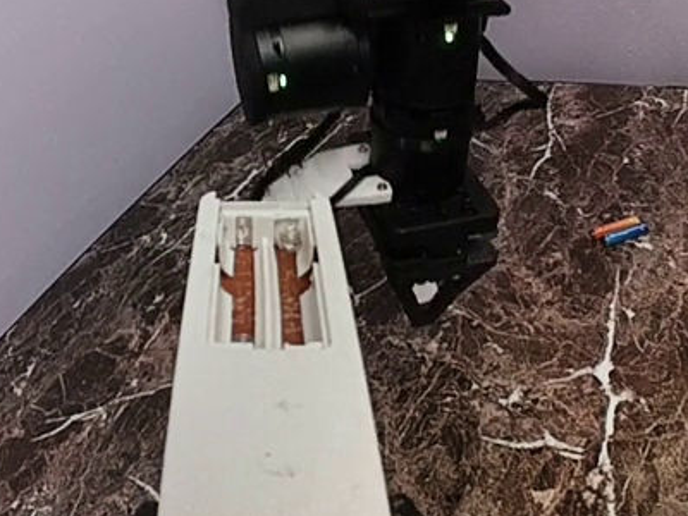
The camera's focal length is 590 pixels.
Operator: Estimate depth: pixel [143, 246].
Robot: Approx. 663 mm
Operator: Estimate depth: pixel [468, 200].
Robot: Approx. 332 mm
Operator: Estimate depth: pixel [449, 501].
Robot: Approx. 354 mm
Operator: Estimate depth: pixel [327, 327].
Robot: Approx. 115 mm
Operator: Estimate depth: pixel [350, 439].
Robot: Approx. 94 mm
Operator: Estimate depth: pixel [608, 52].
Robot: Approx. 709 mm
